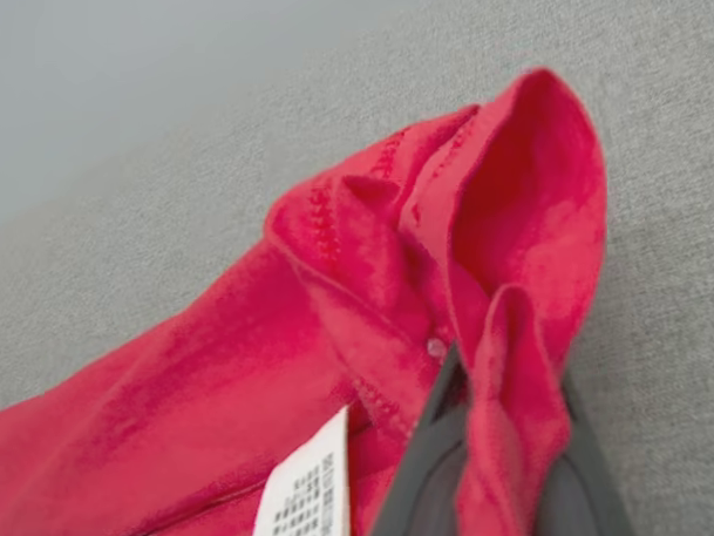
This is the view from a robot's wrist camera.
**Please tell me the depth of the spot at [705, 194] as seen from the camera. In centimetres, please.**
13.0 centimetres

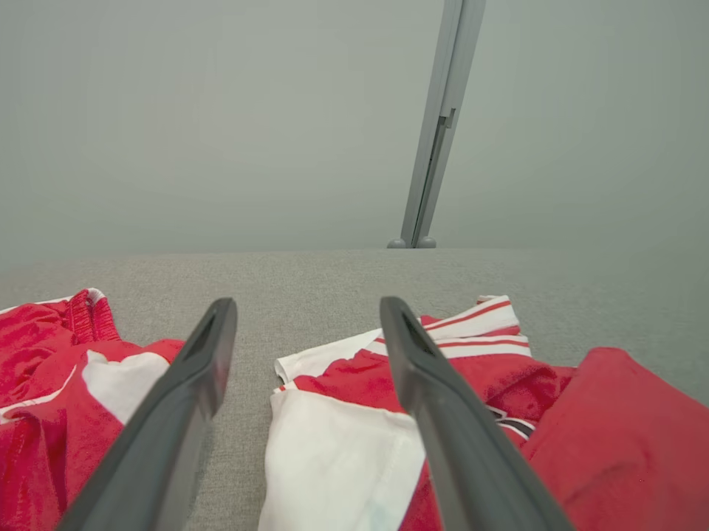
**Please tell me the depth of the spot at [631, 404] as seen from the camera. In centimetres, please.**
20.0 centimetres

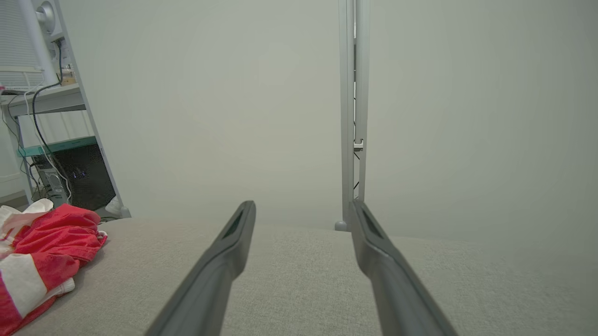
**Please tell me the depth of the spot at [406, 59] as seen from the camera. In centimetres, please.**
54.3 centimetres

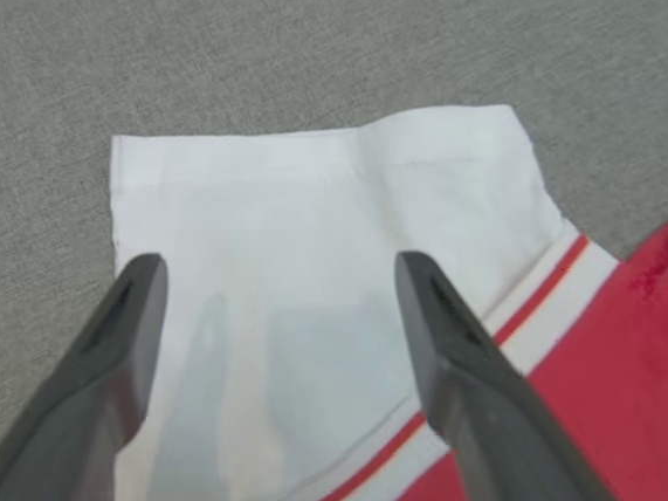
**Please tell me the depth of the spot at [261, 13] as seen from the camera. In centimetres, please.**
19.9 centimetres

